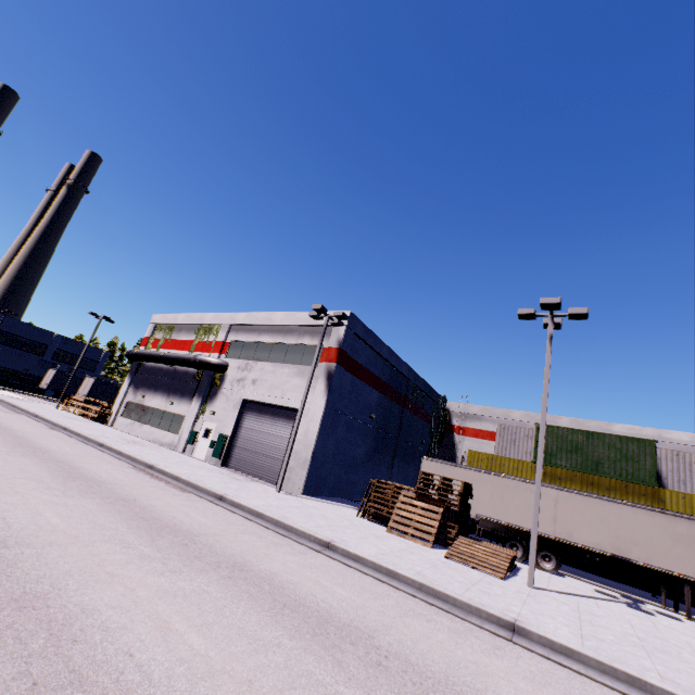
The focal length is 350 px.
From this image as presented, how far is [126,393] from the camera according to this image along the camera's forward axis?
31.5 m

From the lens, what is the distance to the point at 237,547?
8.59m

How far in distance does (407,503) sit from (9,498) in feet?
43.0

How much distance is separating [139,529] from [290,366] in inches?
588

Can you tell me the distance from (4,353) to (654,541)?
70.1 meters

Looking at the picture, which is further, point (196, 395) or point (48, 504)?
point (196, 395)

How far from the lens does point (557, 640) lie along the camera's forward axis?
716cm

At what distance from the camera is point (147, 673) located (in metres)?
3.82

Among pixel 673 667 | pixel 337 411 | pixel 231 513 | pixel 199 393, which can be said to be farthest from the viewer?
pixel 199 393

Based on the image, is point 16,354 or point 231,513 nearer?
point 231,513

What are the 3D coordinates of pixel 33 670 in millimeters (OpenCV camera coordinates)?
(-3151, 3238, 3482)

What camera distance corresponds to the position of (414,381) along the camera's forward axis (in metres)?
30.7

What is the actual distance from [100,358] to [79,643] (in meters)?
74.6

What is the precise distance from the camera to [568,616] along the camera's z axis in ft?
29.9

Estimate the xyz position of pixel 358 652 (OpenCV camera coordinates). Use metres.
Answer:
(0.18, 4.69, 5.35)

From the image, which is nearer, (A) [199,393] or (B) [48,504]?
(B) [48,504]

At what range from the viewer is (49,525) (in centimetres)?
706

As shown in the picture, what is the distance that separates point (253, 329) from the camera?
26.0 meters

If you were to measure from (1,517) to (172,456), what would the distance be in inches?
566

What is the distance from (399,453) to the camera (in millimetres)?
28750

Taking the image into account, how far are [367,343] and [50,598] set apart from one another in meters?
20.0

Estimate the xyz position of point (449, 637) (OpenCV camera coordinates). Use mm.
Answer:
(1944, 5561, 6652)

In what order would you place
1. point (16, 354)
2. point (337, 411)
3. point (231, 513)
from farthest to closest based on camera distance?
point (16, 354), point (337, 411), point (231, 513)
